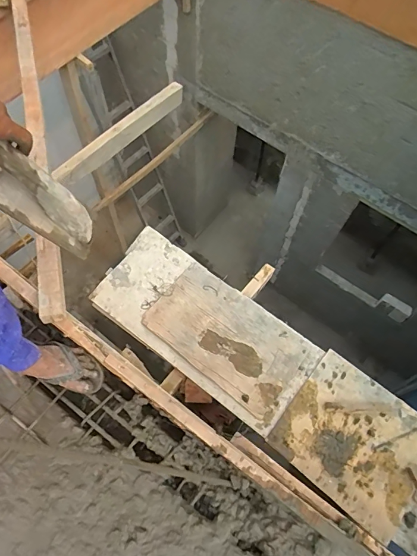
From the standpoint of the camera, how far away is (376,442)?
127.3cm

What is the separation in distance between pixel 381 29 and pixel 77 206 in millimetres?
2039

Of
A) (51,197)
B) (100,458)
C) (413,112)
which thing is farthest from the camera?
(413,112)

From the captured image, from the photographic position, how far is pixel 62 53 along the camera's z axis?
2042 mm

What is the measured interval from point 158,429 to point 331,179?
7.747ft

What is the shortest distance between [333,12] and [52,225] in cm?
204.7

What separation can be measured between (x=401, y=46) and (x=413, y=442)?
1.885 metres

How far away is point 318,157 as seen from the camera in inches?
106.47

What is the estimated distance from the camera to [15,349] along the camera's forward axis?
865 millimetres

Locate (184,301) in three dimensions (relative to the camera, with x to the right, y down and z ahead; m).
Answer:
(-0.094, 0.091, 1.495)

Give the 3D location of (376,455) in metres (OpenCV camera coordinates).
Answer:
(0.561, 0.596, 1.256)

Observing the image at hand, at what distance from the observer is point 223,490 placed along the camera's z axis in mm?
844

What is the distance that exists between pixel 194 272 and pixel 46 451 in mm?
846

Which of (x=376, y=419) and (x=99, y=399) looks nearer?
(x=99, y=399)

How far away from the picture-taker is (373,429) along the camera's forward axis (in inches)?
50.86

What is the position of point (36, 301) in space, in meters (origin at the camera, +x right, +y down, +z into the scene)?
(-0.435, 0.061, 0.987)

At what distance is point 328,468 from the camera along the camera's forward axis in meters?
1.234

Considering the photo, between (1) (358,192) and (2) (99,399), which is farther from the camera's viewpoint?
(1) (358,192)

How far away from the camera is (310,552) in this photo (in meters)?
0.782

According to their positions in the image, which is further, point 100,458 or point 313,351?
point 313,351

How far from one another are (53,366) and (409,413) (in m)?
1.187

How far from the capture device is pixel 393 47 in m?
1.990

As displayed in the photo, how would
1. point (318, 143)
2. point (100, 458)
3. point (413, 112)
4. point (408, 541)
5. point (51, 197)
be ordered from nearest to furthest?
point (51, 197) < point (100, 458) < point (408, 541) < point (413, 112) < point (318, 143)
